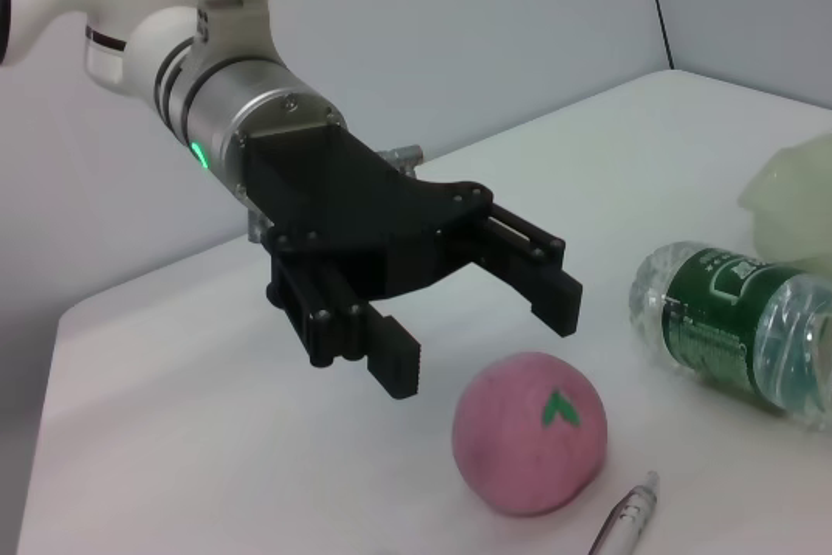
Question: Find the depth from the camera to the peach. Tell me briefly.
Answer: 391 millimeters from the camera.

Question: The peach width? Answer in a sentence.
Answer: That'd be about 67 millimeters.

